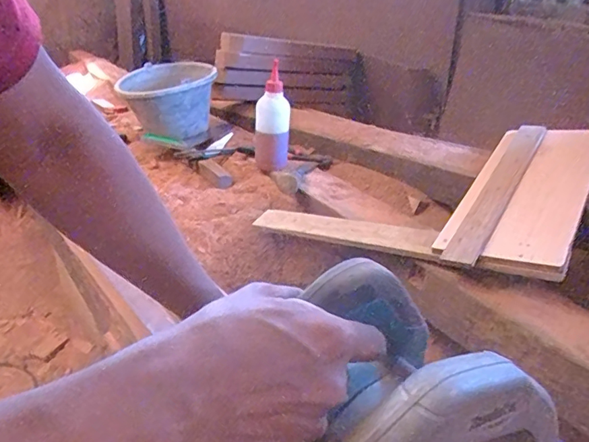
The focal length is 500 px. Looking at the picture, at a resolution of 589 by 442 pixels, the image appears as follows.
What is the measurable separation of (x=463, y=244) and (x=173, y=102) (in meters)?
0.946

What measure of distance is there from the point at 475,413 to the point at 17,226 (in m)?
2.755

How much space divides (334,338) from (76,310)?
2153mm

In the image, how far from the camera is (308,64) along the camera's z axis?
1.862 m

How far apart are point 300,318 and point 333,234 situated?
1.934ft

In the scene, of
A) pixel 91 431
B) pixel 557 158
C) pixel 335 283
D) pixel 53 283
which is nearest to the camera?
pixel 91 431

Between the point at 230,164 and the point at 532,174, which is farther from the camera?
the point at 230,164

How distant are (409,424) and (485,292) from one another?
0.476 m

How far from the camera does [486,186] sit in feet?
2.726

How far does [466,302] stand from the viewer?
669mm

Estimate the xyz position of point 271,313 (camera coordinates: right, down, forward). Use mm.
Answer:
(-12, 47, 255)

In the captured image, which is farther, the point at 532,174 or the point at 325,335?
the point at 532,174

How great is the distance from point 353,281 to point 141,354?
4.93 inches

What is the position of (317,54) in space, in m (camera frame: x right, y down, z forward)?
(0.085, -0.613, 1.833)

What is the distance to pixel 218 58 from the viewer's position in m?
1.645

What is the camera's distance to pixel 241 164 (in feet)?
3.888

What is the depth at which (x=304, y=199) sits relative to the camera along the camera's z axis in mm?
993

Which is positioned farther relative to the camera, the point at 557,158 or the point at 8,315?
the point at 8,315

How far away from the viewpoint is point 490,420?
0.843 feet

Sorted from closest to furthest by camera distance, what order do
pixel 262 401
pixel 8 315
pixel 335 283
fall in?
pixel 262 401 < pixel 335 283 < pixel 8 315

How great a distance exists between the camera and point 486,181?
33.49 inches

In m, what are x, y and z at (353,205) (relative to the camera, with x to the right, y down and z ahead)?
(0.109, -0.028, 0.922)

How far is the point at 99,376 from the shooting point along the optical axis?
0.703 ft
